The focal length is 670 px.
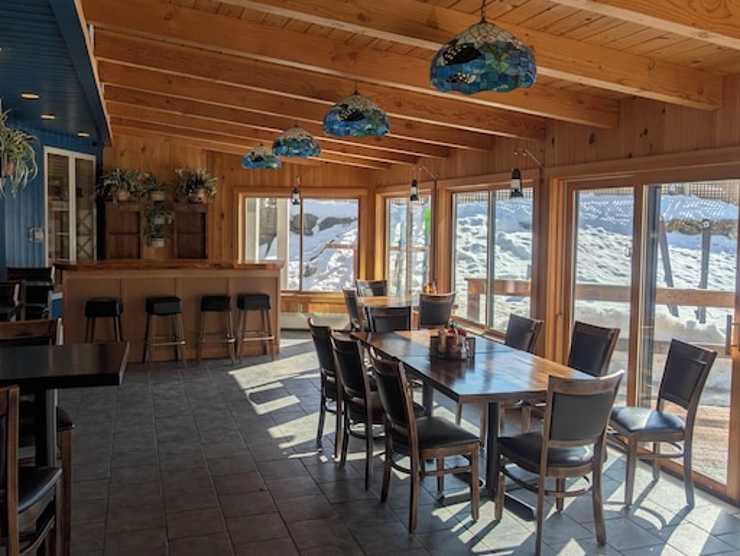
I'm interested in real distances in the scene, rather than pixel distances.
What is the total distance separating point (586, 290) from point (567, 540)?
8.01 ft

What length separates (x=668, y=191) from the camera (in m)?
4.59

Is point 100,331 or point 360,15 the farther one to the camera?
point 100,331

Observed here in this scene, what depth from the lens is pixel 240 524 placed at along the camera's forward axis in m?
3.50

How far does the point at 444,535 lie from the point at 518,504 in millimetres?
531

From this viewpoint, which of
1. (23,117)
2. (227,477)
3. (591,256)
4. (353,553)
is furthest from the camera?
(23,117)

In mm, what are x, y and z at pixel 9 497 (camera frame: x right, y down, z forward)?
(-1077, 656, 1983)

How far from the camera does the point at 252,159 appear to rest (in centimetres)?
731

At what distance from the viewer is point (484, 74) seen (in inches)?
99.6

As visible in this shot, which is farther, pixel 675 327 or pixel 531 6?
pixel 675 327

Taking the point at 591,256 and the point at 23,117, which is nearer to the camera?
the point at 591,256

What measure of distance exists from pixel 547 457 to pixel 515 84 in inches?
70.1

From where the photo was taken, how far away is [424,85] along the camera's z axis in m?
4.52

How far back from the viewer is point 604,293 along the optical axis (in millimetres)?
5206

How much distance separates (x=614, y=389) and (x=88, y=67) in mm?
3761

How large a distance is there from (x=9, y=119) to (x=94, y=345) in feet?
17.4

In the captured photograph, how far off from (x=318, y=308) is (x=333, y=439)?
209 inches

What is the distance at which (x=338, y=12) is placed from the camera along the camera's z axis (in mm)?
3249

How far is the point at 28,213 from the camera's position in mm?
7932

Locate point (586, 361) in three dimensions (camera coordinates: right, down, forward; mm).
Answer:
(1407, 544, 4432)

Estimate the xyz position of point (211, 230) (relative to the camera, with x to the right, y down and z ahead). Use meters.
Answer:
(-2.37, -0.72, 9.91)

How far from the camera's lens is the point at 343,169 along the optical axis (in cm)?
994

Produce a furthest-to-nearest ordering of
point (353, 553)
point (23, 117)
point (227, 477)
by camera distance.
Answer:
point (23, 117) > point (227, 477) > point (353, 553)
